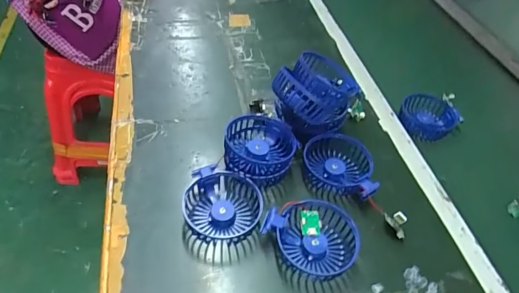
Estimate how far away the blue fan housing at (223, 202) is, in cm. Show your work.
Edge pixels: (182, 203), (263, 203)
True span ≈ 9.6 cm
Span in pixels = 263 - 182 = 81 px
Focal length ≈ 380 px
Depth = focal length × true span / span in pixels = 380 × 9.6 / 81 = 45.0 cm
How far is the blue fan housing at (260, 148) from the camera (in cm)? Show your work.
Edge pixels: (223, 145), (297, 145)
True span ≈ 9.7 cm
Span in pixels = 297 - 223 = 74 px
Depth = focal length × true span / span in pixels = 380 × 9.7 / 74 = 49.8 cm
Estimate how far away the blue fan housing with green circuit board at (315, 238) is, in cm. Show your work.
Edge pixels: (259, 231), (358, 231)
True span ≈ 11.2 cm
Span in pixels = 358 - 259 = 99 px
Depth = focal length × true span / span in pixels = 380 × 11.2 / 99 = 43.0 cm
